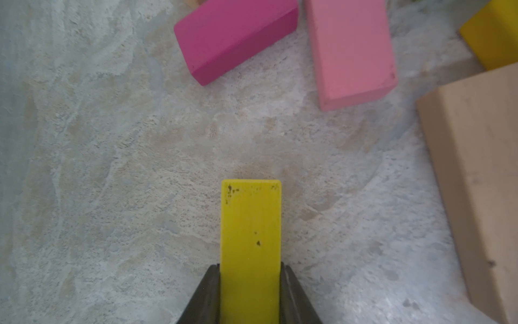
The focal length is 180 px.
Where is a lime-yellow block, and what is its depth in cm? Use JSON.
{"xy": [251, 198], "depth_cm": 8.0}
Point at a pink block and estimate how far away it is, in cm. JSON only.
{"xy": [229, 29], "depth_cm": 8.5}
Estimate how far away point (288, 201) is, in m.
0.091
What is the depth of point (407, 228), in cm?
8.0
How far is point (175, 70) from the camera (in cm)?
10.5
